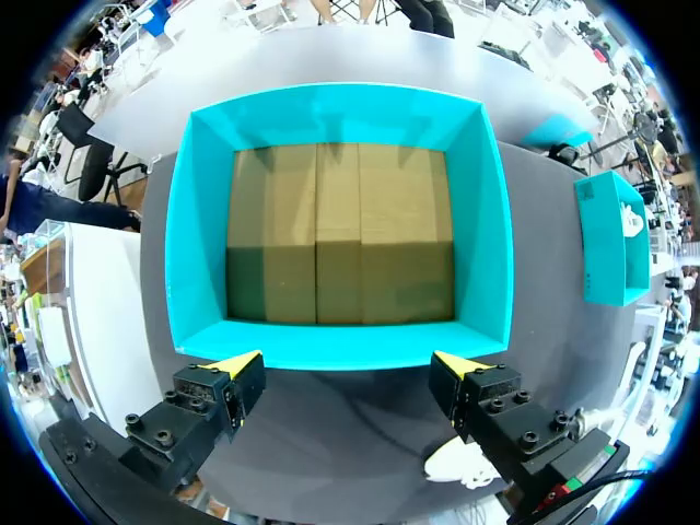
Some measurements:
How far from the camera would you say point (x=404, y=225) is? Answer in m. Tell me briefly. -> About 0.333 m.
Estimate the distance that separates point (x=216, y=103) and point (x=485, y=213). Answer in m. Tell me briefly. -> Estimated: 0.364 m.
Determine whether point (x=485, y=213) is positioned at a distance of less than 0.4 m from the camera. -> Yes
Which of the two, point (x=259, y=242) or point (x=216, y=103), is further from the camera? Tell me briefly. -> Point (x=259, y=242) is more distant.
If I'm looking through this camera, how far away is point (x=208, y=234)? Answer in m. Tell me briefly. -> Close to 0.277 m.
Point (x=341, y=131) is it farther from camera than point (x=384, y=74)? -> No
Distance of point (x=208, y=234) relative to point (x=404, y=225)? Answer in m. Tell me briefly. -> The distance is about 0.283 m.
Give me the direct distance from point (x=384, y=74) to point (x=259, y=242). Answer in m. Tell me briefly. -> The distance is about 0.565 m.
